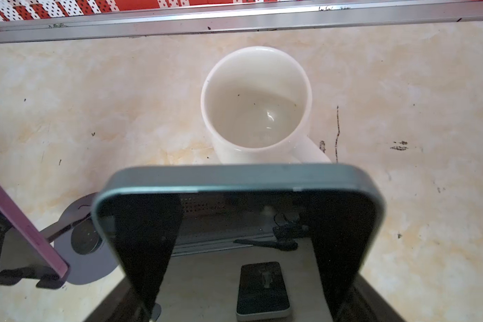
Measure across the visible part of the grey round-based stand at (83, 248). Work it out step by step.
Real span ~ 8.1 cm
Edges: (69, 205), (94, 281)
Span in pixels = sqrt((94 - 69)**2 + (281 - 205)**2) = 80 px
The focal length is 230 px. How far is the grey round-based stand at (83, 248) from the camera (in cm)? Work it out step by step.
Distance from the camera = focal length * real span / span in pixels = 230 * 8.1 / 80 = 23.3 cm
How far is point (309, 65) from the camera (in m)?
0.268
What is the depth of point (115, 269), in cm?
23.2
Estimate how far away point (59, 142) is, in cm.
28.1
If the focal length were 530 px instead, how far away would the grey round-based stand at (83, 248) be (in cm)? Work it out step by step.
Distance from the camera = focal length * real span / span in pixels = 530 * 8.1 / 80 = 53.7 cm
